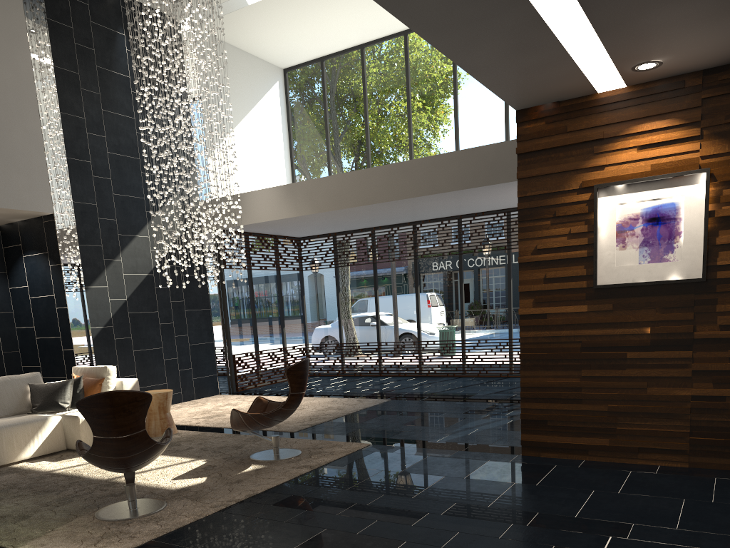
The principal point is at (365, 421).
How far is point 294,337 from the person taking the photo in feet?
40.9

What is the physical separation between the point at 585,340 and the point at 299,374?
8.09 ft

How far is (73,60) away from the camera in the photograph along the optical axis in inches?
321

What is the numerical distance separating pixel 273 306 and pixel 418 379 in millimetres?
3175

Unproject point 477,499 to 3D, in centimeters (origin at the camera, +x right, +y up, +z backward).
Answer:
(78, -54, -426)

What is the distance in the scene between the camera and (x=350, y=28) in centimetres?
1030

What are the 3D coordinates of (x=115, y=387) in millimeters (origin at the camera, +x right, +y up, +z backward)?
(-2917, 406, -7198)

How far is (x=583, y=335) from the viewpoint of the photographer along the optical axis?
490 cm

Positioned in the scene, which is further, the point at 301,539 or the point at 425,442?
the point at 425,442

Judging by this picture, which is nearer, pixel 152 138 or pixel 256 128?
pixel 152 138

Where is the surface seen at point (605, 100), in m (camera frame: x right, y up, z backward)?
(1.76, 2.35, -4.50)

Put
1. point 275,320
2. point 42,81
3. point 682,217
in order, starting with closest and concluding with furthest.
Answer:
point 682,217 < point 42,81 < point 275,320

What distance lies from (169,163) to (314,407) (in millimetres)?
4099

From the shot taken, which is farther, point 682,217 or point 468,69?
point 682,217

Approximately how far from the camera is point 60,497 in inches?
194

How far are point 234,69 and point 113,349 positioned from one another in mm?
5571

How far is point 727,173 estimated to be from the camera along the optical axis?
13.8 feet

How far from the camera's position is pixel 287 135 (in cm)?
1203

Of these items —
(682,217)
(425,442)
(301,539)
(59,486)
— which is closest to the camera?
(301,539)

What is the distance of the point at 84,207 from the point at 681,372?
7.70m

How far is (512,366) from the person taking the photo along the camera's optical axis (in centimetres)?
1063

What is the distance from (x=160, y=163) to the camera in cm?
886

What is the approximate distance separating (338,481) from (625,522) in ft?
7.11
